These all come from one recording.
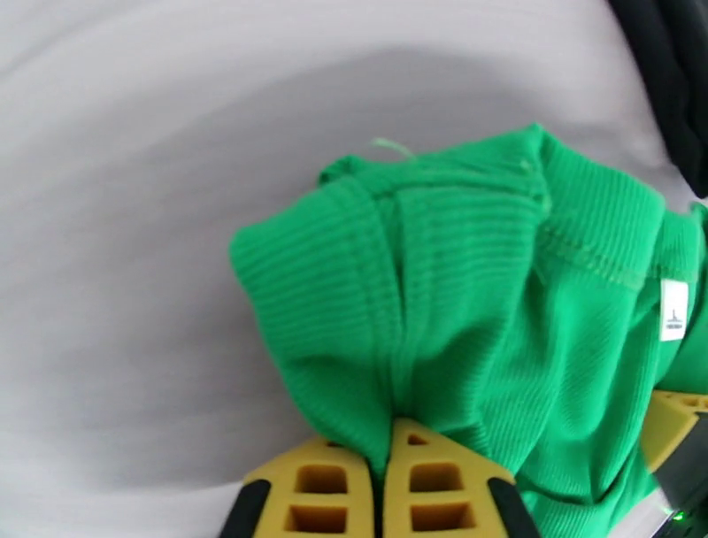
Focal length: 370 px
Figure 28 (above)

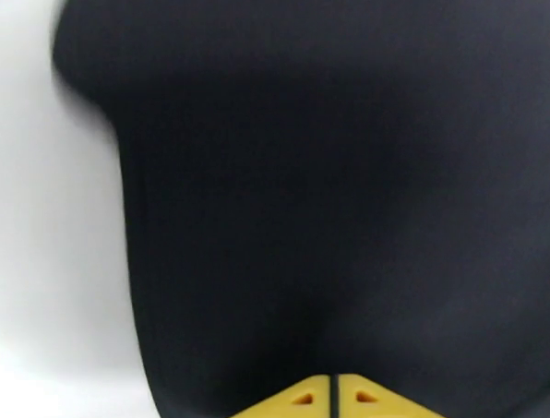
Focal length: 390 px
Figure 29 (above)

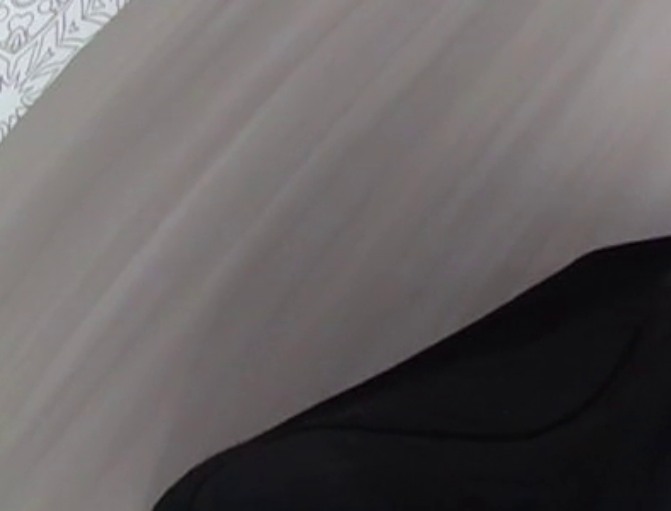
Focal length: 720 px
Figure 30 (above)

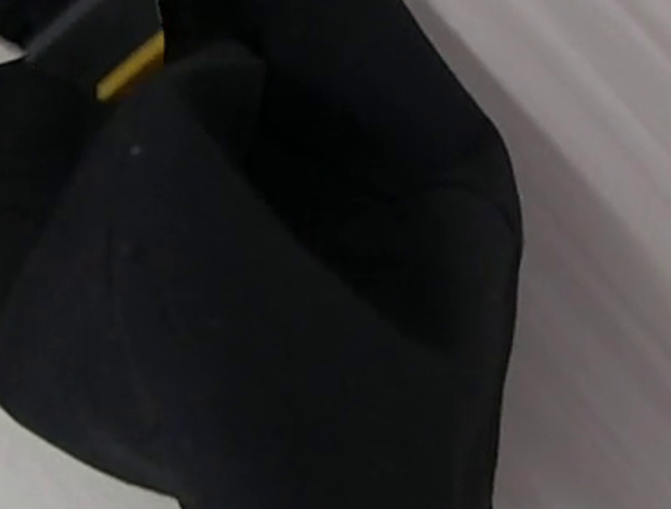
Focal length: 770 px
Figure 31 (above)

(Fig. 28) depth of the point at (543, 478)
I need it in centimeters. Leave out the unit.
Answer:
10
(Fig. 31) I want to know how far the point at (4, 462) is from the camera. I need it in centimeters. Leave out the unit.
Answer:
32
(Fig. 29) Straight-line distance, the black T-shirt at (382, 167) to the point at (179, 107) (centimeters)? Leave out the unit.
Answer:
5
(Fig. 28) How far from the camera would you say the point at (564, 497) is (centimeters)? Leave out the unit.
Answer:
10
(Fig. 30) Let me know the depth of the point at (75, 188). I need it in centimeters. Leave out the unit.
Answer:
49
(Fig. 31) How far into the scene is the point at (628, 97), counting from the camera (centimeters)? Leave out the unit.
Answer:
42
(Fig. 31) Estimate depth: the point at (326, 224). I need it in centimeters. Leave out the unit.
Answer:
36
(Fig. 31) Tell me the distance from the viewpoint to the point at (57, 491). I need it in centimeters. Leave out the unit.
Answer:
32
